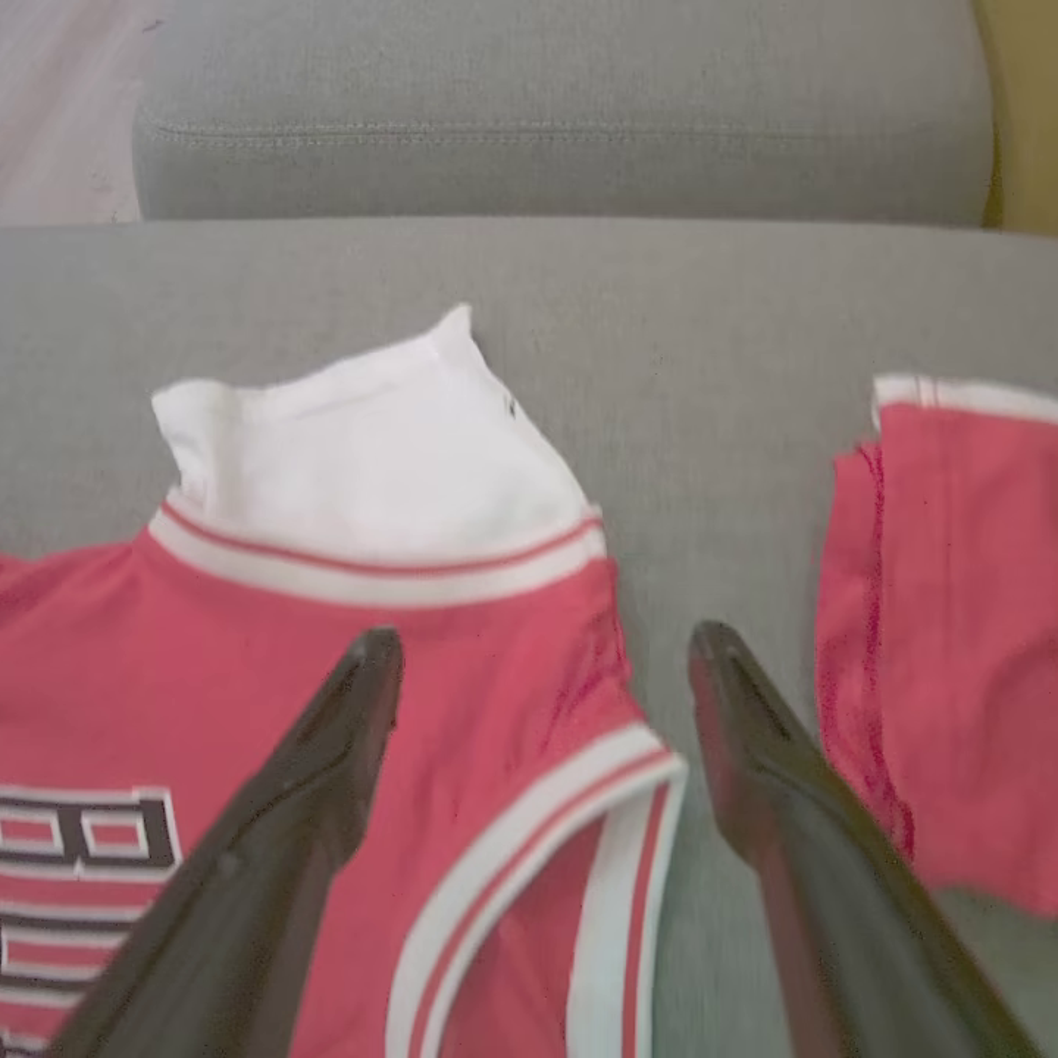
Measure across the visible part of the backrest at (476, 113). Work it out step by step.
Physical size ≈ 54.2 cm
Edges: (138, 113), (991, 113)
Size in the image = 991 − 138 = 853 px
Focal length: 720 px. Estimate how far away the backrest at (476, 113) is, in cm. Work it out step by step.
Distance from the camera = focal length × physical size ÷ size in the image = 720 × 54.2 ÷ 853 = 45.7 cm
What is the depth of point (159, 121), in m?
0.47
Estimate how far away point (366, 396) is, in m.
0.28
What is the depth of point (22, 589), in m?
0.24
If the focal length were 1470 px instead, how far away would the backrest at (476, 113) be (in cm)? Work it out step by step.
Distance from the camera = focal length × physical size ÷ size in the image = 1470 × 54.2 ÷ 853 = 93.4 cm
